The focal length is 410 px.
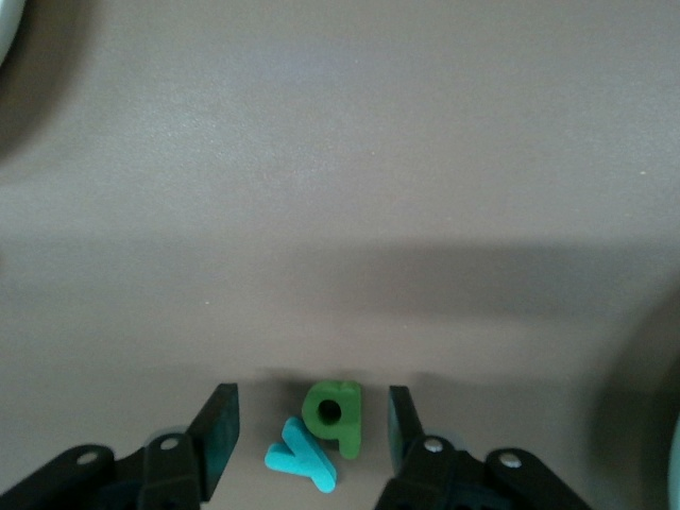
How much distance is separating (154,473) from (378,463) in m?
0.110

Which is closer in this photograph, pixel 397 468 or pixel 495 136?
pixel 397 468

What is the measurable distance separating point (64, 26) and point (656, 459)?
11.99 inches

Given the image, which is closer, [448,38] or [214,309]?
[448,38]

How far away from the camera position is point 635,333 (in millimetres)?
164

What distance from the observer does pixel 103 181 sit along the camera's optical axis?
0.584 ft

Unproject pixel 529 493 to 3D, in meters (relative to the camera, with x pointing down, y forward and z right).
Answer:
(0.054, 0.093, 0.043)

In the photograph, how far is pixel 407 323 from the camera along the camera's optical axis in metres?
0.173

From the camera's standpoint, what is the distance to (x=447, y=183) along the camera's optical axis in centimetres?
16.4

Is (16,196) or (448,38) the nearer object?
(448,38)

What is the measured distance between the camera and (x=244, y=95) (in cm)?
16.7

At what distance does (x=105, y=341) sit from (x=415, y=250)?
0.480ft

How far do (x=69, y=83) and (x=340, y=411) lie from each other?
0.601ft

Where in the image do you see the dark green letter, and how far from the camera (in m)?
(335,417), 0.179 m

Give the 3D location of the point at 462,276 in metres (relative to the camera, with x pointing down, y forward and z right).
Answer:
(0.008, 0.168, 0.049)

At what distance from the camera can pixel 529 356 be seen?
0.169m

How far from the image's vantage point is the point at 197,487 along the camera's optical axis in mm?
91

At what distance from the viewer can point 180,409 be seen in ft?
0.617
